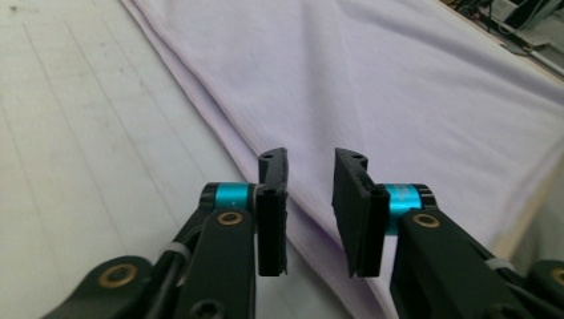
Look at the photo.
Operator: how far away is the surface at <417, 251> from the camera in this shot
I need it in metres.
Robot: 0.062
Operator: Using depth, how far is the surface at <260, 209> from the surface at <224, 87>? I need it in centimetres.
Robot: 11.9
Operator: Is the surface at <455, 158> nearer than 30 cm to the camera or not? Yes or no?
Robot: yes
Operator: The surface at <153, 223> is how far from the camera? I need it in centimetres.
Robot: 11.4
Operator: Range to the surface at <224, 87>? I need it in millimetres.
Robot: 175
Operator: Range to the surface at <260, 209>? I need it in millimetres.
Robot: 75
